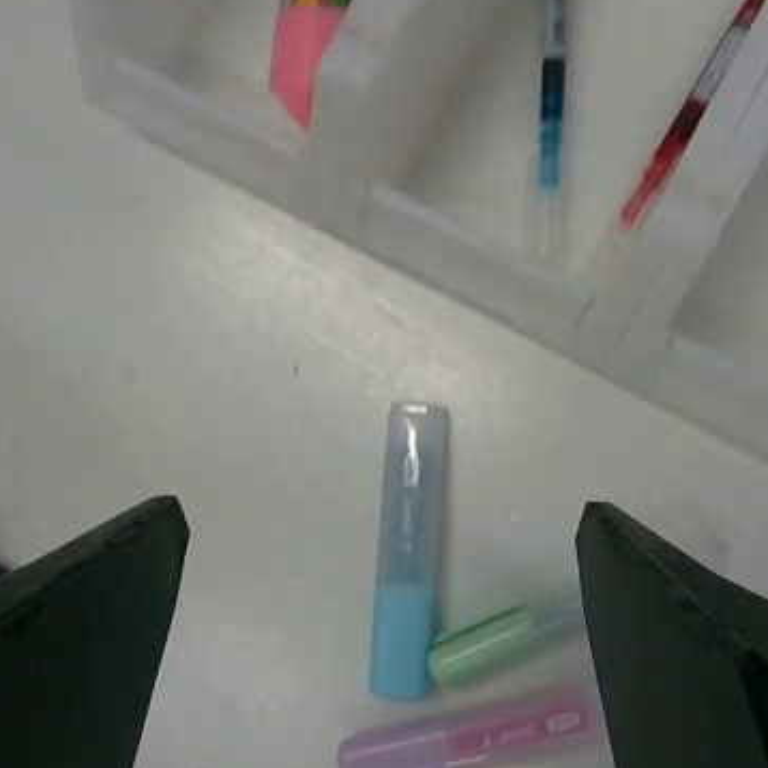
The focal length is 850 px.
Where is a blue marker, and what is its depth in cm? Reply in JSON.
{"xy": [417, 434], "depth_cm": 34.0}
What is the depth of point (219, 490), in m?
0.362
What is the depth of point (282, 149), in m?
0.316
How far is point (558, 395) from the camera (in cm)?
33.8
